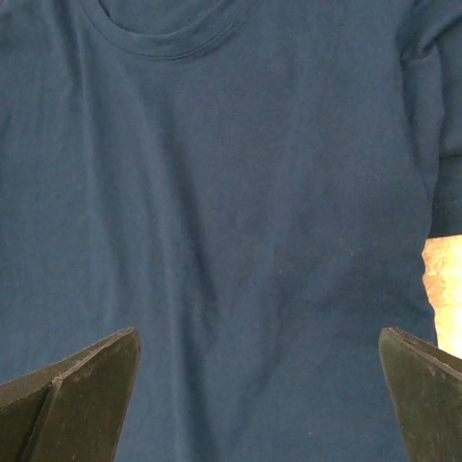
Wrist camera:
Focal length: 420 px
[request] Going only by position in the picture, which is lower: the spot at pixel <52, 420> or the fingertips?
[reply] The spot at pixel <52, 420> is lower in the picture.
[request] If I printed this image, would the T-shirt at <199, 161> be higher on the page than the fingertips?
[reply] Yes.
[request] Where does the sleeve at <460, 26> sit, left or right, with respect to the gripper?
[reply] I'm going with right.
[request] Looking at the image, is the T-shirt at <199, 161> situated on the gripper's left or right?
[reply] For the T-shirt at <199, 161>, it's left.
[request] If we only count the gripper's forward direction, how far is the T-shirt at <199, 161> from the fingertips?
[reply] 17.8 cm along the approach axis.
